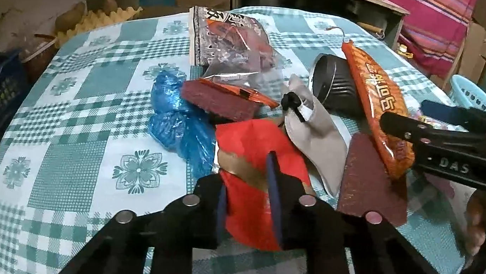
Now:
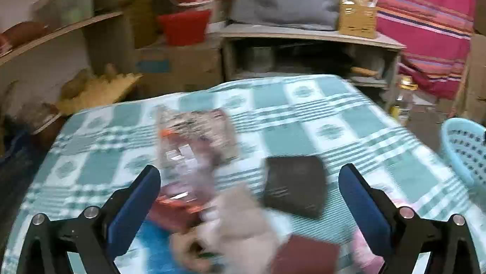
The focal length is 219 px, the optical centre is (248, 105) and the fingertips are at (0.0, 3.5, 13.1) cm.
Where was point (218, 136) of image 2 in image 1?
[259, 39]
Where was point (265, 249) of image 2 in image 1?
[339, 146]
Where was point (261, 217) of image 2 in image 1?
[326, 114]
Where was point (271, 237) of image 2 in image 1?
[341, 134]
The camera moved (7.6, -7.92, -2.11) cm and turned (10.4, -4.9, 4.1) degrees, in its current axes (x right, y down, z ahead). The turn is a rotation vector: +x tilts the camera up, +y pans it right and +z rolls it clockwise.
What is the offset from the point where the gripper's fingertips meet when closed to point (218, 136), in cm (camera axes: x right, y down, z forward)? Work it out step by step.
Match in image 1: (259, 39)
Lens distortion: small
Corrected for the turn = (259, 39) rotated by (-10.4, 4.9, -4.1) degrees = (274, 79)
Shift in y = 79 - 136 = -57 px
Pixels from centre = 79 - 105 = -26 px
Depth = (focal length * move down - pixels from centre * move ahead) / shift = (219 * (-7.92) - (-26) * (-2.11)) / (-57) = (-1734.48 - 54.86) / (-57) = -1789.34 / (-57) = 31.4 cm
Right of the camera = (x - centre x) * depth / focal length = (218 - 248) * 31.4 / 219 = -4.3 cm
Down from the camera = (y - centre y) * depth / focal length = (136 - 105) * 31.4 / 219 = 4.4 cm
From the fingertips = (right, down, depth) - fingertips = (-4.3, 4.4, 31.4) - (0.0, 3.5, 13.1) = (-4.3, 0.9, 18.3) cm
Between the fingers? no
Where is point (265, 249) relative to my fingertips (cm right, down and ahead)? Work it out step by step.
Match in image 1: (339, 146)
Lens distortion: significant, but it mostly cancels in the depth
Corrected for the turn = (339, 146) rotated by (-10.4, 4.9, -4.1) degrees = (372, 184)
Shift in x = 372 - 265 = 107 px
Pixels from centre = 372 - 248 = 124 px
Depth = (focal length * move right - pixels from centre * move ahead) / shift = (219 * 7.6 - 124 * (-2.11)) / 107 = (1664.4 - (-261.64)) / 107 = 1926.04 / 107 = 18.0 cm
Right of the camera: about 1.7 cm
Down from the camera: about 14.0 cm
From the fingertips = (right, down, depth) - fingertips = (1.7, 14.0, 18.0) - (0.0, 3.5, 13.1) = (1.7, 10.5, 4.9) cm
Between the fingers? no
